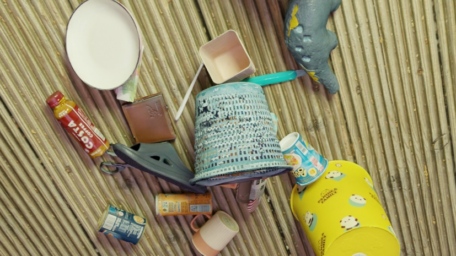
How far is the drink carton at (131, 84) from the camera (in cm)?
113.1
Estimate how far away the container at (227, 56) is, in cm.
109.6
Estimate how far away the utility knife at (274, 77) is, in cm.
118.8
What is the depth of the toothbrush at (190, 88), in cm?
118.3
